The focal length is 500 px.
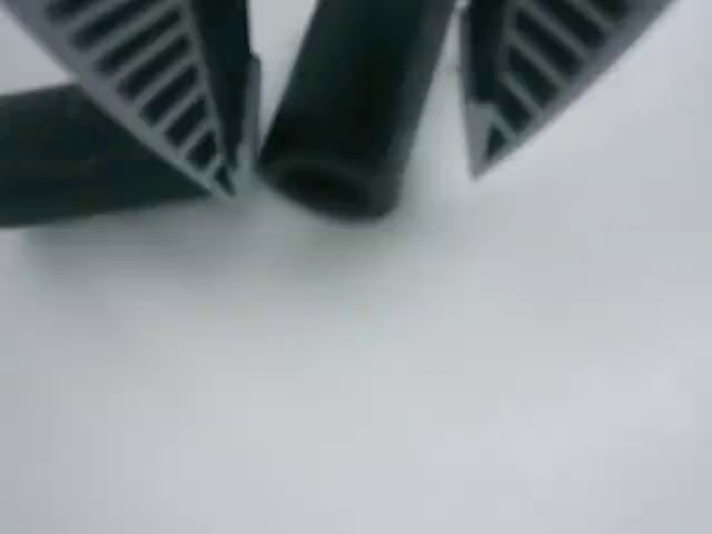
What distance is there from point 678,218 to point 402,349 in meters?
0.090

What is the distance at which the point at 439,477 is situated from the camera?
169 millimetres

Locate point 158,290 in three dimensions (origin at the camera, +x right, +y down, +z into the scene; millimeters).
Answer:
(-56, 9, 149)

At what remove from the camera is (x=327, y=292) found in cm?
15.0

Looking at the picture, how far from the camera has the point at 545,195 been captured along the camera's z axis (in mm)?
145

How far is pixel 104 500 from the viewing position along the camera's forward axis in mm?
168

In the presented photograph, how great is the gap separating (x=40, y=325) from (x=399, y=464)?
120 mm

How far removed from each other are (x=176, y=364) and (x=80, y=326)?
30 millimetres

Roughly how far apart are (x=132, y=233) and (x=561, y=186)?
12.3 cm

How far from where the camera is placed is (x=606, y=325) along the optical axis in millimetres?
156

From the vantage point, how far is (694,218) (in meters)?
0.149

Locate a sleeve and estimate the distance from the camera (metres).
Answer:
(346, 110), 0.109 metres

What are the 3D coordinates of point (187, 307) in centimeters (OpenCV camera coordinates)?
(-4.8, 1.4, 15.1)

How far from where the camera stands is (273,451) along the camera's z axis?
0.165 meters

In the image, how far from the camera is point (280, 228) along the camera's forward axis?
14.5 cm
